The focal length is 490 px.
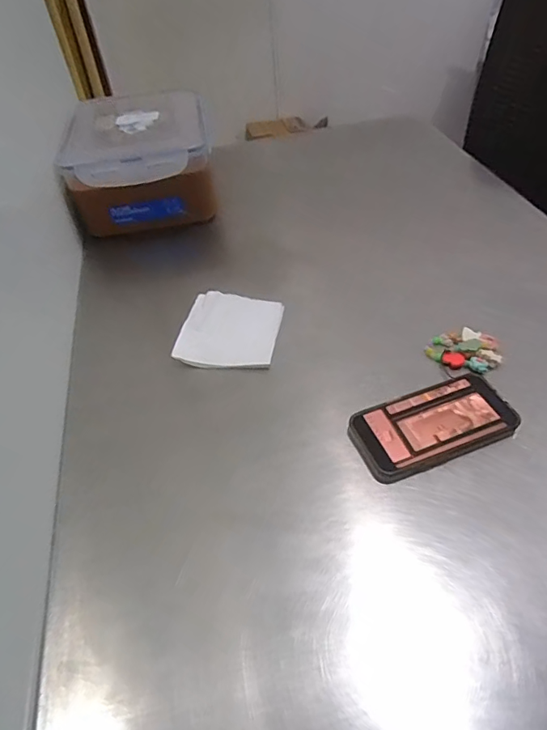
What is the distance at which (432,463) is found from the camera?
1.417ft

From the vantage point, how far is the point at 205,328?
22.82 inches

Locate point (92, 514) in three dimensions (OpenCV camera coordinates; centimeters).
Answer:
(-16.5, 13.6, 44.3)

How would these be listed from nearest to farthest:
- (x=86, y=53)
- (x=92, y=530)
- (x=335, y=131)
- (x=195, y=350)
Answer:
(x=92, y=530)
(x=195, y=350)
(x=335, y=131)
(x=86, y=53)

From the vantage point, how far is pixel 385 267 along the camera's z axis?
2.123 feet

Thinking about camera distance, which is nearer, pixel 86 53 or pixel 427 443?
pixel 427 443

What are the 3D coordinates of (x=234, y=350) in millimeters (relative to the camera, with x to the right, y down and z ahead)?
(-45, -17, 554)

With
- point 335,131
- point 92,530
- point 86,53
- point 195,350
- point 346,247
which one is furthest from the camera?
point 86,53

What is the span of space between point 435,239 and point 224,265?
0.302 m

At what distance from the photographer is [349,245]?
67.7cm

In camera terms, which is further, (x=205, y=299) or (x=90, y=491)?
(x=205, y=299)

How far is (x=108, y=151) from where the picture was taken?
2.285 ft

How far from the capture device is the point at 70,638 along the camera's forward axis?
370mm

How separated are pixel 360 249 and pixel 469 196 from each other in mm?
214

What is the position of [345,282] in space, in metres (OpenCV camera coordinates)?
(0.095, -0.110, 0.651)

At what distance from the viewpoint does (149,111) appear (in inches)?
30.51

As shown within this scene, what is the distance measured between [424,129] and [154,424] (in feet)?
2.539

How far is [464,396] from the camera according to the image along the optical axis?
0.478 metres

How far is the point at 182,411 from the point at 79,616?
212 millimetres

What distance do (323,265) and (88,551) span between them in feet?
1.463

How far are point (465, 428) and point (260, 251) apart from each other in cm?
40.2

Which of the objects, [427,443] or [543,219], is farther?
[543,219]

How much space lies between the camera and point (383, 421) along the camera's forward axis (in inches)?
18.27
